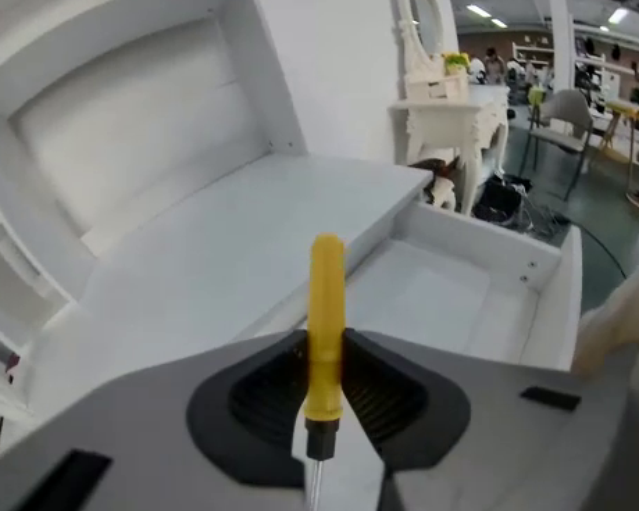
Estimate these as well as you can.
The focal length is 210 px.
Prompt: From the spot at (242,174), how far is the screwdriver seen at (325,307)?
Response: approximately 600 millimetres

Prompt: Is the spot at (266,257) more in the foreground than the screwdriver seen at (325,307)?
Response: no

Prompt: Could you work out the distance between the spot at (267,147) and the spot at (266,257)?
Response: approximately 575 millimetres

